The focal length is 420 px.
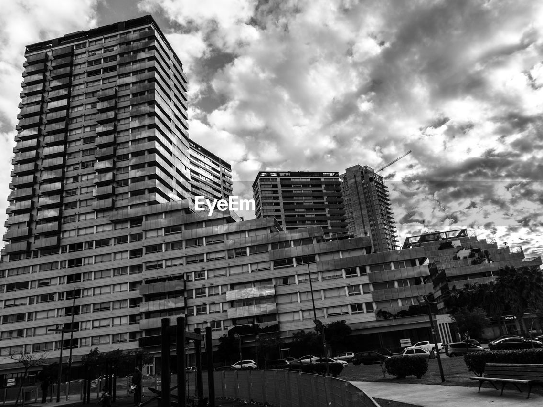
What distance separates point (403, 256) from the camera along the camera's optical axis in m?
71.5

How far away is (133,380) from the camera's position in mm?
33935

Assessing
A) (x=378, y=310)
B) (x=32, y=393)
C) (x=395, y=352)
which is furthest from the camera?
(x=378, y=310)

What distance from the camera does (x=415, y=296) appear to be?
227 ft

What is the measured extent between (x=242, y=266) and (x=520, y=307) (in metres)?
45.5

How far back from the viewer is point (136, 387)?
26.8m

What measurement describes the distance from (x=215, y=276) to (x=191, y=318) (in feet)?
27.8

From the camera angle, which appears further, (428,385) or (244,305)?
(244,305)

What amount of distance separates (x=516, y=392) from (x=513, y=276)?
186 ft

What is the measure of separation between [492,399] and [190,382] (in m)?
28.0

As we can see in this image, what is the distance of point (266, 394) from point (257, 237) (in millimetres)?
58678

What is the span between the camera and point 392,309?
226 ft

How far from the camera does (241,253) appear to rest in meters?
77.9

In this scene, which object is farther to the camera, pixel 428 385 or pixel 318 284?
pixel 318 284

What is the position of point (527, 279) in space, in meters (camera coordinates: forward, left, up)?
(61.52, -37.79, -11.37)

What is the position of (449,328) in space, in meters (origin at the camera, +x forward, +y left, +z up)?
(66.93, -28.53, -20.19)

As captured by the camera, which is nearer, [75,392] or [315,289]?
[75,392]

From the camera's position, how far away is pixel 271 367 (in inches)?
1889

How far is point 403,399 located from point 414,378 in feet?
26.1

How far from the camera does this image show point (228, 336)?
229 feet

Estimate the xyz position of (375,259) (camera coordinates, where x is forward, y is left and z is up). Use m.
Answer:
(72.14, -18.01, -9.85)

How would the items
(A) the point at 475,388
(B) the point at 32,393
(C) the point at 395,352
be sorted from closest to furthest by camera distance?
1. (A) the point at 475,388
2. (B) the point at 32,393
3. (C) the point at 395,352

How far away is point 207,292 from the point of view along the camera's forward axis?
251 feet
